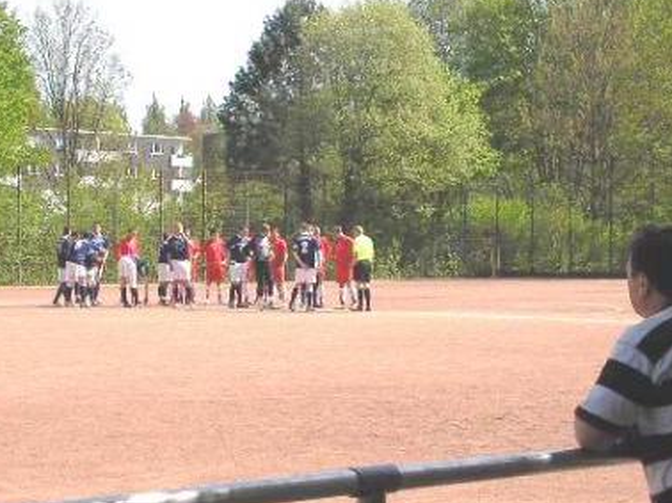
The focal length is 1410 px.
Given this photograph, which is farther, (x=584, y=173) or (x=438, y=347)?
(x=584, y=173)

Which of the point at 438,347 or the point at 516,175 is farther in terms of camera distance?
the point at 516,175

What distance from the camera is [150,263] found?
172 feet

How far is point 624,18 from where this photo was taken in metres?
65.0

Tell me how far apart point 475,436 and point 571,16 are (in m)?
56.0

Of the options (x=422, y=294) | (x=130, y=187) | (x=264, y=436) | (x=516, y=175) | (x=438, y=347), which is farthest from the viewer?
(x=516, y=175)

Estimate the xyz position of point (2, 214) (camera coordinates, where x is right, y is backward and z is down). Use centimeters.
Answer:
(-1217, -5150, -136)

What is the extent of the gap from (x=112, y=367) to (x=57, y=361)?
4.06ft

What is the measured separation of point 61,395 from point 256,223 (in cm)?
4042

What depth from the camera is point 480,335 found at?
80.8 feet

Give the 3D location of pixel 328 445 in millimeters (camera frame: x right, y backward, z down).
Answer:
(-66, -11644, 1603)

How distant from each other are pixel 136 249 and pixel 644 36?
3464cm

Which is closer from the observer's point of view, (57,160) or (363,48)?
(363,48)

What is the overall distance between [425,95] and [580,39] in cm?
816

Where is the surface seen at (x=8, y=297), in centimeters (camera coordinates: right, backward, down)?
(-968, -4159, 136)

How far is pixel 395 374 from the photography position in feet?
58.5

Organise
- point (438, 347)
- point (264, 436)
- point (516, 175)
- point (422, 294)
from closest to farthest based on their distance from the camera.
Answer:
point (264, 436) < point (438, 347) < point (422, 294) < point (516, 175)

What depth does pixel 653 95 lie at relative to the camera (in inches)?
2426

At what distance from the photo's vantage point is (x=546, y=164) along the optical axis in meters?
70.1

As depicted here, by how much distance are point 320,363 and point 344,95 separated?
44431mm

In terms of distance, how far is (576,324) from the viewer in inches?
1063

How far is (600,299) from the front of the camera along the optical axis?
37246 millimetres

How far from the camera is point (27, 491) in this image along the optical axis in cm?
957
